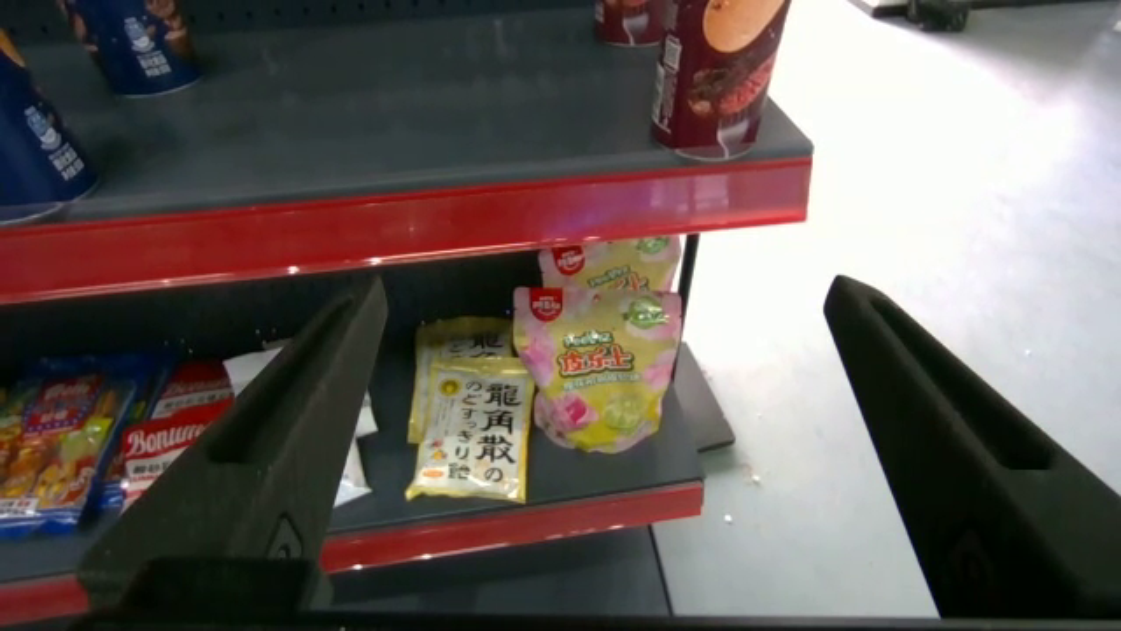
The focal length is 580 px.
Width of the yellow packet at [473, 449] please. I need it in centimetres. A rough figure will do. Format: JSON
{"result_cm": 12}

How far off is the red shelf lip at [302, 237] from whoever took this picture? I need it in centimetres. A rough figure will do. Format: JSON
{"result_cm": 33}

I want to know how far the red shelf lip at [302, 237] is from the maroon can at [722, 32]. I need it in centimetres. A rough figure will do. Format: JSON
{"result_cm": 26}

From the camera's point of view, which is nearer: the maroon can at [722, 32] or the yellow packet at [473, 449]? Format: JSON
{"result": "maroon can"}

